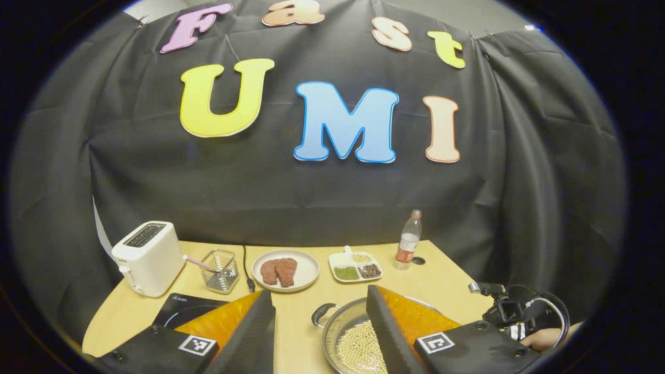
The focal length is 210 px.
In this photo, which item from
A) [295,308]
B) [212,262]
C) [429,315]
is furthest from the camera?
[212,262]

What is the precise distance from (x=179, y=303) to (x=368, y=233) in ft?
2.40

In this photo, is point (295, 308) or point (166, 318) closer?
point (166, 318)

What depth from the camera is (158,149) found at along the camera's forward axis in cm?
58.4

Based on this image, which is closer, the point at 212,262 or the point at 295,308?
the point at 295,308

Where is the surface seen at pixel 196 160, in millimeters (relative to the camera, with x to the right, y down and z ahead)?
(-490, -121, 634)

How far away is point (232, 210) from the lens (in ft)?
2.34

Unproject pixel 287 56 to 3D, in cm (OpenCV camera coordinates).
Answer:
(-14.3, -53.3, 58.9)

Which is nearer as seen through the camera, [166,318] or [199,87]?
[166,318]

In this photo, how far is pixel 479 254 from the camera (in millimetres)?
871

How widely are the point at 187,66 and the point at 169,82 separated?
9.9 centimetres

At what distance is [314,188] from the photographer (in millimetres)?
739

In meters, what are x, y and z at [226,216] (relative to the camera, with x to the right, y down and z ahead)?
(-0.407, 0.123, 0.716)

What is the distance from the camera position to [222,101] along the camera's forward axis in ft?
1.95

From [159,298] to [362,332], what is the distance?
1.954ft

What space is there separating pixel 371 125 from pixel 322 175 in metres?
0.27

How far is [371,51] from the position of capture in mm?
623

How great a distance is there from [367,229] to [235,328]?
2.545ft

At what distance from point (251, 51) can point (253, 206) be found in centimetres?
67.2

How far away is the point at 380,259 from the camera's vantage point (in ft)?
2.34

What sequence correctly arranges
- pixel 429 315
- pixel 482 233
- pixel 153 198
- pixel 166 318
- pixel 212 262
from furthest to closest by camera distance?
pixel 482 233 → pixel 153 198 → pixel 212 262 → pixel 166 318 → pixel 429 315

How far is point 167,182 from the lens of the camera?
0.63 m

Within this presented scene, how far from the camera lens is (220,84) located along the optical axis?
0.57 metres
